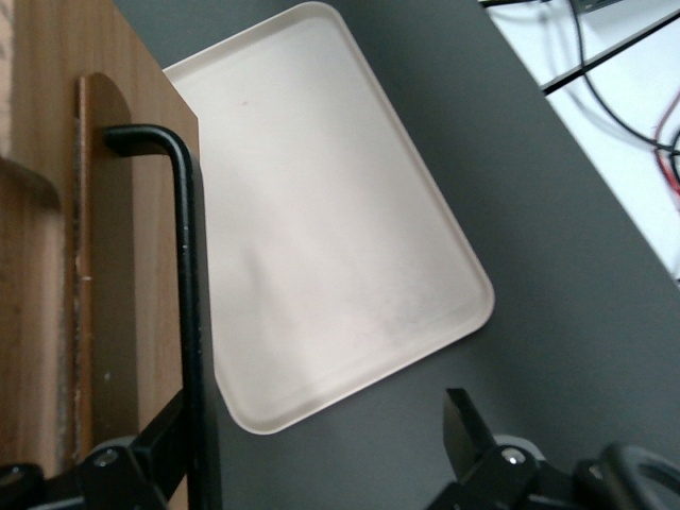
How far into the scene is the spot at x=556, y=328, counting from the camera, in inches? ~15.4 in
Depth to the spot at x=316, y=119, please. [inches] ~16.9 in
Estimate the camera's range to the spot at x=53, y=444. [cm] ~12.1 cm
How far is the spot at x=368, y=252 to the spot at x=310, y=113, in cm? ~16.0 cm
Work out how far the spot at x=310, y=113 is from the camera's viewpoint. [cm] ~43.1 cm
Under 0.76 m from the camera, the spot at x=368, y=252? yep
